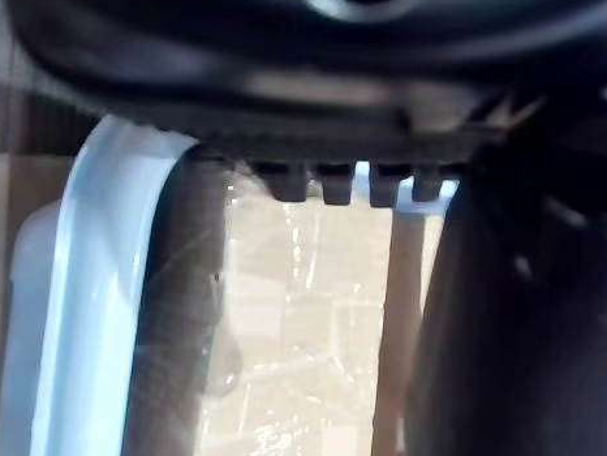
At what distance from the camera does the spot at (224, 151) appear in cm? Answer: 8.6
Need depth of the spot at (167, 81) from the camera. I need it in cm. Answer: 5.4
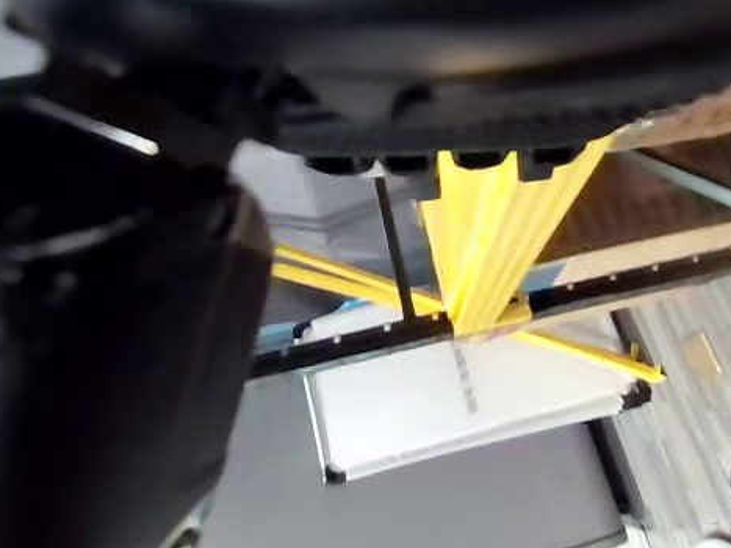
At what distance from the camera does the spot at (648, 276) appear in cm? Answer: 56.5
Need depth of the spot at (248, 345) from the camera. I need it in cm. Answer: 6.6
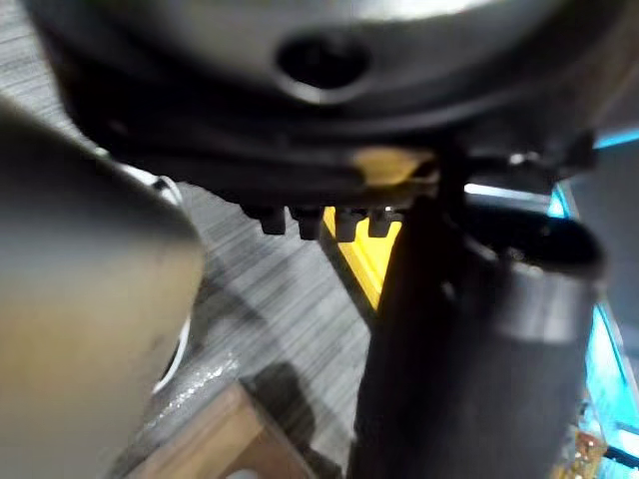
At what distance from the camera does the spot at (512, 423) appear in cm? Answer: 4.7
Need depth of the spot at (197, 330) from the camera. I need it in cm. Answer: 62.0
